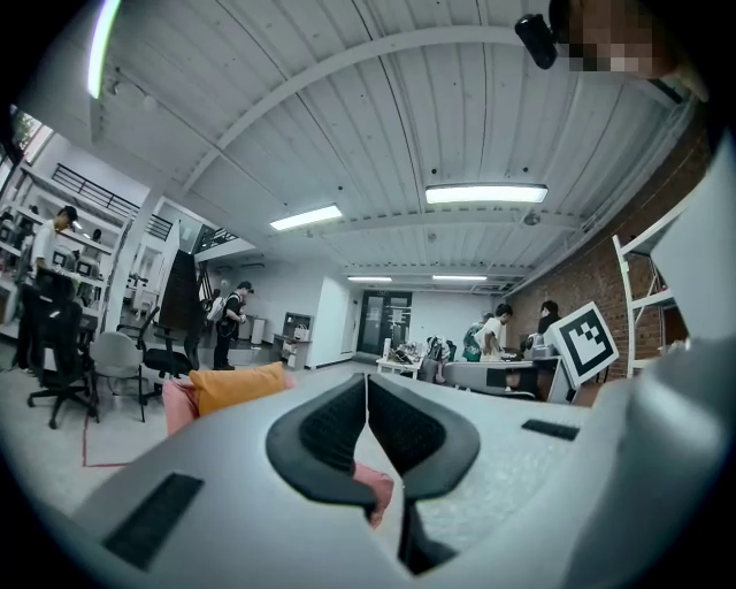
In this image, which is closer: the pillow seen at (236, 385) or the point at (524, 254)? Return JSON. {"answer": "pillow seen at (236, 385)"}
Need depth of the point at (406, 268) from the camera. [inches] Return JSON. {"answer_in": 172}
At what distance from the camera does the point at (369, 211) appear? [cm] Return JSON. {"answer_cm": 247}
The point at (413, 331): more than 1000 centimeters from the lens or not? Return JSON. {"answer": false}
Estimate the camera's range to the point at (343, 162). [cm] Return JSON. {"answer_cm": 166}
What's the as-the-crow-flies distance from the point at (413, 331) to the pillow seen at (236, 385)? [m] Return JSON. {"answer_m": 5.37}
